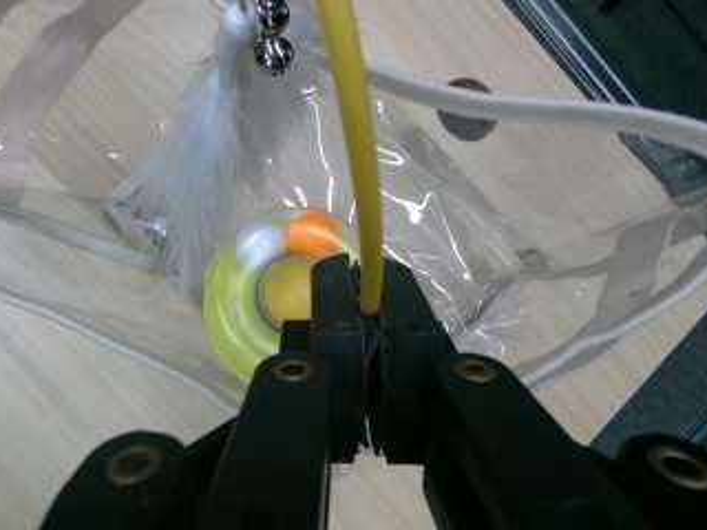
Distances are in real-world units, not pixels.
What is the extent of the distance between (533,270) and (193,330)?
25.2cm

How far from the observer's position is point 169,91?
32.9 centimetres

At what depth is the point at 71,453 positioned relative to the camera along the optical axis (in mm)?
299

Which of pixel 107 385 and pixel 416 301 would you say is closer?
pixel 416 301

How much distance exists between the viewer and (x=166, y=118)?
32.7cm

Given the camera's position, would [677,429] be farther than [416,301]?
Yes

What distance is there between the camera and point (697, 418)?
3.668ft

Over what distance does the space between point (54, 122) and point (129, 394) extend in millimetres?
192

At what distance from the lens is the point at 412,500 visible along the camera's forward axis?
0.34 meters

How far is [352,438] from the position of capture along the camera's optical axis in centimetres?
8.3

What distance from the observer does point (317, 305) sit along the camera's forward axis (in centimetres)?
9.0

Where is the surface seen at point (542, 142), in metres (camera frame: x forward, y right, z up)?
(0.388, 0.147, 0.096)

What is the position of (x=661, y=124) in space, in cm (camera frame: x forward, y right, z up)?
(16.3, 9.9, 4.6)

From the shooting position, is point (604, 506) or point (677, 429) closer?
point (604, 506)

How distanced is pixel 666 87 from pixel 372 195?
4.483ft

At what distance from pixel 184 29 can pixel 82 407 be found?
271 millimetres

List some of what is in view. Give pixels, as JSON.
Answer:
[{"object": "clear bag", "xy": [555, 232]}, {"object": "thin yellow wand", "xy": [354, 133]}]

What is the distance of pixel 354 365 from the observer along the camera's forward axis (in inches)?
3.22
